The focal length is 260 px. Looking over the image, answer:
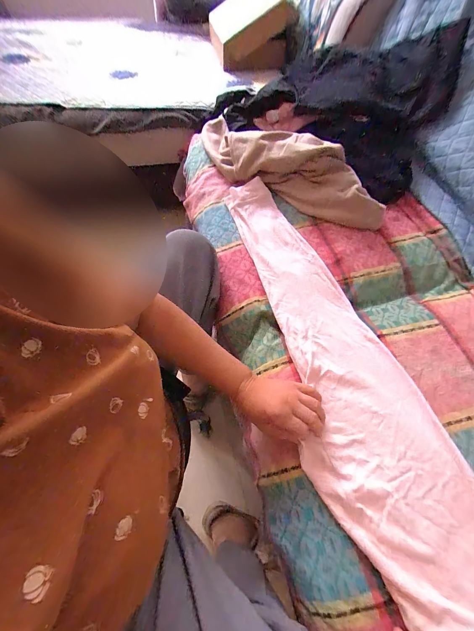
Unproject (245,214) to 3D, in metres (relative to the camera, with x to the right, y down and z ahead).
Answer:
(0.021, -0.254, 0.655)

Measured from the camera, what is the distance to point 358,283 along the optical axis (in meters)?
0.569

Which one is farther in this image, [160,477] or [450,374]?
[450,374]

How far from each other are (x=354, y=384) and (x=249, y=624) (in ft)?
1.136

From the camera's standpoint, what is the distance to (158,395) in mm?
317

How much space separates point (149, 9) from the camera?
1.237m

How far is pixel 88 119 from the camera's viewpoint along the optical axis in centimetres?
87.0

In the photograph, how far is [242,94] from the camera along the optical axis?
2.952 feet

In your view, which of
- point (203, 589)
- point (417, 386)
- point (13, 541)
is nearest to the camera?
point (13, 541)

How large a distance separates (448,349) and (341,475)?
0.310 m

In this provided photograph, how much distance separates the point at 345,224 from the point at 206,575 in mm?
716

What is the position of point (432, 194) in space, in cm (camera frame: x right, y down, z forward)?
(48.7, -30.2, 65.1)

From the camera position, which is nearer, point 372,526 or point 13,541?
point 13,541

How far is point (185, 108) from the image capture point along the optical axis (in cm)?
91.2

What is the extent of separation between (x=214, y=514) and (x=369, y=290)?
63.8 centimetres

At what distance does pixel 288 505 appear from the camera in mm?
404

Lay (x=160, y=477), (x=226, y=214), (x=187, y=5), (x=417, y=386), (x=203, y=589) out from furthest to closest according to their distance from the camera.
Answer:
1. (x=187, y=5)
2. (x=226, y=214)
3. (x=417, y=386)
4. (x=203, y=589)
5. (x=160, y=477)

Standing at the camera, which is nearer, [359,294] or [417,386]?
[417,386]

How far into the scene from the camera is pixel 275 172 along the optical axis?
2.165 feet

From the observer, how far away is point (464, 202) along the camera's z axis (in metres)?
0.591

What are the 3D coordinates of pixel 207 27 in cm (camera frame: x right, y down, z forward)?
(-12.4, -122.2, 110.6)

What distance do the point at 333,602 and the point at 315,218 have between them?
2.248 ft

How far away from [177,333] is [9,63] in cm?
134.4
